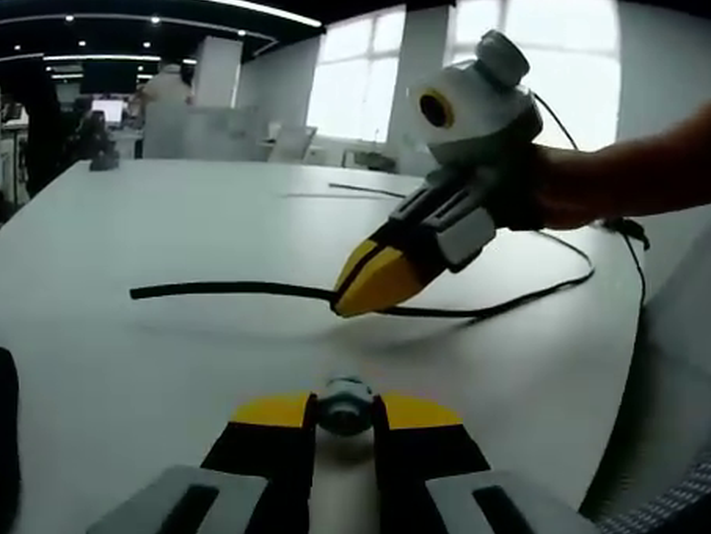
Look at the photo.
Of the two, the gland near 344,401 and the surface at 440,25, the farther is the surface at 440,25.
Of the two, the surface at 476,321 and the surface at 113,223, the farther is the surface at 113,223.
Of the two, the surface at 427,407 and the surface at 291,308, the farther is the surface at 291,308.
Of the two, the surface at 127,415 and the surface at 388,391, the farther is the surface at 388,391.
The distance separating the gland near 344,401 and the surface at 388,391 is roughly 0.05 metres.
The 3D distance between the surface at 291,308 and the surface at 127,415 comes to 0.13 metres.
